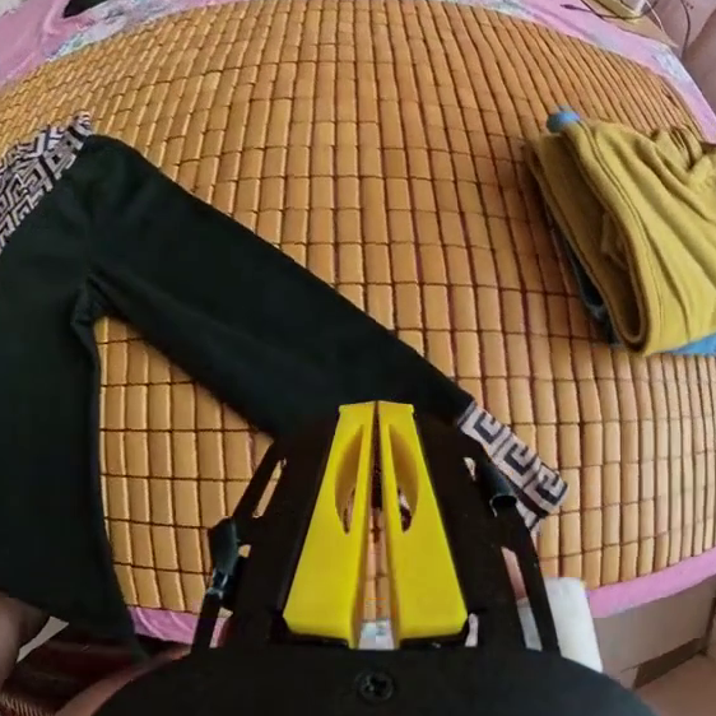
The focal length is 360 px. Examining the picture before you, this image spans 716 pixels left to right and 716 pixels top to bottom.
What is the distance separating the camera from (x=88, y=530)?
27.5 cm

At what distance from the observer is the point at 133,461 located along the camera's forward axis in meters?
0.298

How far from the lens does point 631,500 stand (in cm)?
30.2

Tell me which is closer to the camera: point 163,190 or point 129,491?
point 129,491

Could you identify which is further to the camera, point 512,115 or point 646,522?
point 512,115

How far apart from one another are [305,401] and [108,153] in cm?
42.1

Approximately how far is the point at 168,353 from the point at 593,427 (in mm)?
430

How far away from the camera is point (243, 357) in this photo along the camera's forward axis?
31.2 centimetres

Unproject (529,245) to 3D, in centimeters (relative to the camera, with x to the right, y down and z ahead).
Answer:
(18.7, -12.9, 36.1)

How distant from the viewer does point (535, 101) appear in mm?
420

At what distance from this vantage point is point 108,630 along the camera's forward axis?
255 mm

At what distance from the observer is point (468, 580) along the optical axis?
5.8cm

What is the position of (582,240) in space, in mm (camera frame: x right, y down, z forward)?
(234, -132, 324)

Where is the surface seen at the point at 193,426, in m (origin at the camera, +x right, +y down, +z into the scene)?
(-0.153, 0.059, 0.307)

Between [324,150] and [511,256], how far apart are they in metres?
0.239

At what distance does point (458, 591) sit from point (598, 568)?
1.236ft

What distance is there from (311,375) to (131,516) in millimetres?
227

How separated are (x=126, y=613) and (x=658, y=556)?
60.8 cm

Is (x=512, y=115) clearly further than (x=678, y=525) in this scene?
Yes

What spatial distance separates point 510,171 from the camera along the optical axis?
0.383 meters

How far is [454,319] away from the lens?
0.336 meters
